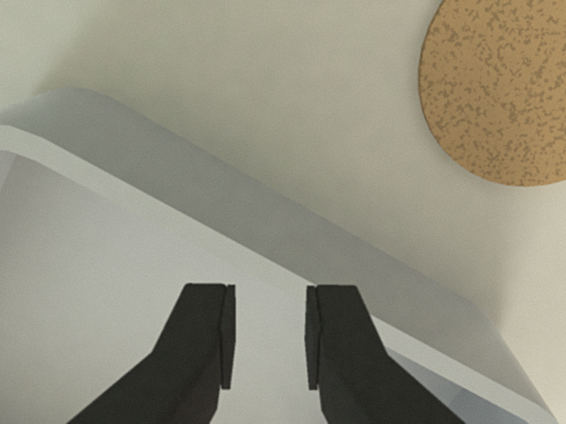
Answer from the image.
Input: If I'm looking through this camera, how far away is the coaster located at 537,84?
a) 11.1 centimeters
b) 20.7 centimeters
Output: b) 20.7 centimeters
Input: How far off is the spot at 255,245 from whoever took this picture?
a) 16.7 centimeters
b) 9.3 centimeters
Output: a) 16.7 centimeters
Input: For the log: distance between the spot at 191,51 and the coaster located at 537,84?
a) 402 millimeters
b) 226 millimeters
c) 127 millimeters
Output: c) 127 millimeters
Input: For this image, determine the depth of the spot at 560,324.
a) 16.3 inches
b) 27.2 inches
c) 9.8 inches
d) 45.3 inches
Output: c) 9.8 inches
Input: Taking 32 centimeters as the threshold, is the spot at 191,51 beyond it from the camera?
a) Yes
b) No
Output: b) No
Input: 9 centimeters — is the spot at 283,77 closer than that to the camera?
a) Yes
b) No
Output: b) No
